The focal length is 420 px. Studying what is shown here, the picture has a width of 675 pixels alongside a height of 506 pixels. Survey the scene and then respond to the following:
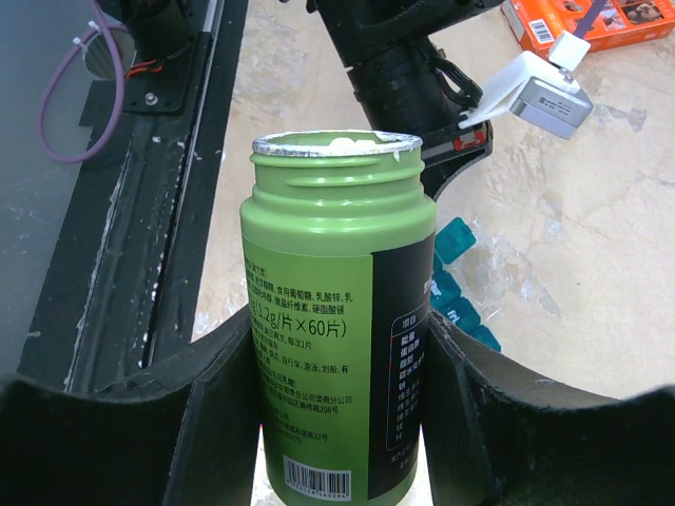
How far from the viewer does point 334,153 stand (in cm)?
7.9

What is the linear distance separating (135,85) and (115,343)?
29.8 centimetres

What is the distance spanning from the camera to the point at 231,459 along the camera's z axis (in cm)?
9.4

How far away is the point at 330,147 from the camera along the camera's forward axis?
0.265 ft

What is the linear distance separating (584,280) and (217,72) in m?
0.465

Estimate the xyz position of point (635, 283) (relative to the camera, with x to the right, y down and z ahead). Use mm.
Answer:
(272, 22, 385)

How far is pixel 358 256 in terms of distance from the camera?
0.084 meters

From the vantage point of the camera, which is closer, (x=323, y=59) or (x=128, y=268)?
(x=128, y=268)

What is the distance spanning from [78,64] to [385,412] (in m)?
0.586

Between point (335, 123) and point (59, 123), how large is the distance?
0.315 metres

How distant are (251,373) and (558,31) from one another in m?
0.532

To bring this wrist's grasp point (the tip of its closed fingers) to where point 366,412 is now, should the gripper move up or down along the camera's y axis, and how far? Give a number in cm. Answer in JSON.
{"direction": "down", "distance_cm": 1.9}

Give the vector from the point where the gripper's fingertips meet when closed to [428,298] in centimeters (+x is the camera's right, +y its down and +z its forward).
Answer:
(2.2, -0.8, -4.4)

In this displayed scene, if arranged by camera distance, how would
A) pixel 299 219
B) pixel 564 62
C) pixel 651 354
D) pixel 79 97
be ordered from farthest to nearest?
pixel 79 97 → pixel 651 354 → pixel 564 62 → pixel 299 219

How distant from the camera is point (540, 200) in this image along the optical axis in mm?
419

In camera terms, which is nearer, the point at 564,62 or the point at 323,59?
the point at 564,62

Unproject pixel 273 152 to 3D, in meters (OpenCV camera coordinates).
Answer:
(-0.015, -0.022, 0.083)

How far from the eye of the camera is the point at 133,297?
39.3cm

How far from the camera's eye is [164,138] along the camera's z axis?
18.03 inches

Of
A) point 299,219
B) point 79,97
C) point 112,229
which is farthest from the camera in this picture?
point 79,97

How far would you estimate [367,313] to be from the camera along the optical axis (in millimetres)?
90

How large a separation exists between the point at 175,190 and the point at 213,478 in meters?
0.403

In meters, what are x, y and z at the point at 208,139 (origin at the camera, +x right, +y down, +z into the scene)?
(-0.154, -0.134, 0.462)

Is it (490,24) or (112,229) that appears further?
(490,24)

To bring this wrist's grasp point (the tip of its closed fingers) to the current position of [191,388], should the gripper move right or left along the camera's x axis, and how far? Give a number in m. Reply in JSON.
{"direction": "left", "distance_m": 0.026}

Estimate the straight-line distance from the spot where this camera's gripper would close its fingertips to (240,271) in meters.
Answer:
0.273

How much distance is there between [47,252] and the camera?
1.342ft
